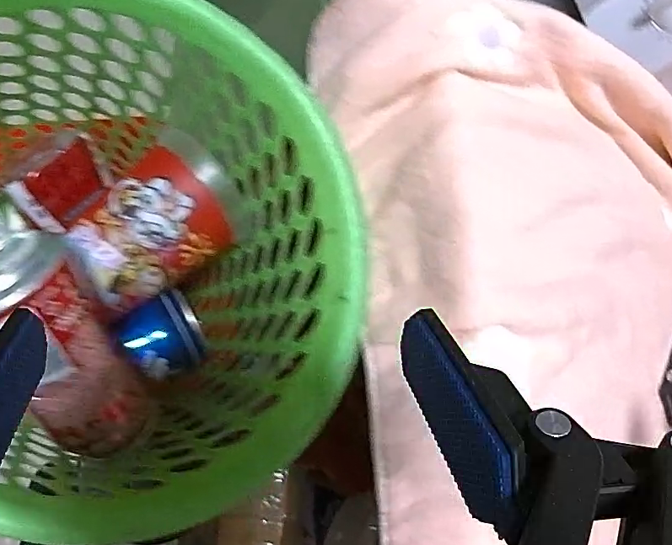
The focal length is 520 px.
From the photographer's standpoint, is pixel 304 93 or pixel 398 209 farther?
pixel 398 209

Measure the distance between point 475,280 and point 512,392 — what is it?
16.0cm

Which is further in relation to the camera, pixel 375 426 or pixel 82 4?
pixel 375 426

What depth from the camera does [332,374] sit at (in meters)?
0.238

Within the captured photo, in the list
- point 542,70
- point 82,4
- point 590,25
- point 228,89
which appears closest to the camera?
point 82,4

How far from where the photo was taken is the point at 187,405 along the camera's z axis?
287 mm

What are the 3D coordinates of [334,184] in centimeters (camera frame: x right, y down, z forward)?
(-0.1, -4.4, 25.7)

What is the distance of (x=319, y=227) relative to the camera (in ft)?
0.886

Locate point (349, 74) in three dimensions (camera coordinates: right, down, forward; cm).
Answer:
(1.0, -11.4, 28.9)

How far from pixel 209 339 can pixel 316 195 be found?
135 millimetres

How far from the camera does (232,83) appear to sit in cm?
26.1

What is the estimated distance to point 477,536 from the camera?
0.230 m

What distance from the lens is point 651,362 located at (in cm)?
32.9

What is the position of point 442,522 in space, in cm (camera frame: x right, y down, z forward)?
(5.9, 12.8, 24.0)

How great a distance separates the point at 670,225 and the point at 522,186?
22.6cm

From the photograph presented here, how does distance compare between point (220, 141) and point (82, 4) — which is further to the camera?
point (220, 141)

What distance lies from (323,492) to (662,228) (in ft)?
2.060

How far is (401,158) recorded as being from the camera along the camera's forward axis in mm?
283

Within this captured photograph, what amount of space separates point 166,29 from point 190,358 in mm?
190

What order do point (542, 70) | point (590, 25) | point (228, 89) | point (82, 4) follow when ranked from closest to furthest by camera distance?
1. point (82, 4)
2. point (228, 89)
3. point (542, 70)
4. point (590, 25)

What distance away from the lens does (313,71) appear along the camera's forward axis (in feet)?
1.049

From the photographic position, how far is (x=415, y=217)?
27.7cm

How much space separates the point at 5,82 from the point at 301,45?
26.0cm
